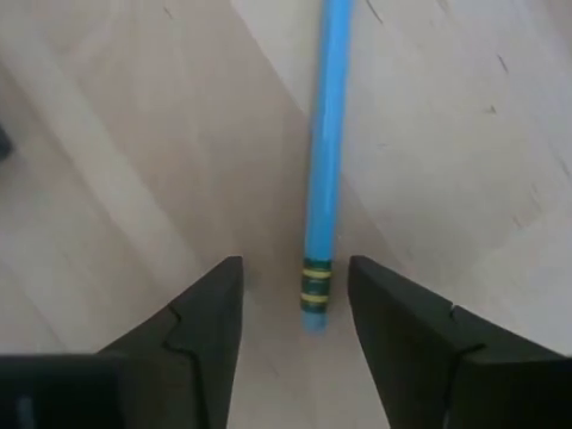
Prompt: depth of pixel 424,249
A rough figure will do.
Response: Approx. 0.10 m.

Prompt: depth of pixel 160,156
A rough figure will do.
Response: Approx. 0.09 m.

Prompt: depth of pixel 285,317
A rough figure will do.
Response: Approx. 0.10 m.

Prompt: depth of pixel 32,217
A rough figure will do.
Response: Approx. 0.09 m.

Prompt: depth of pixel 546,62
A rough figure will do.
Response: Approx. 0.10 m.

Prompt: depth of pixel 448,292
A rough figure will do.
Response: Approx. 0.10 m.

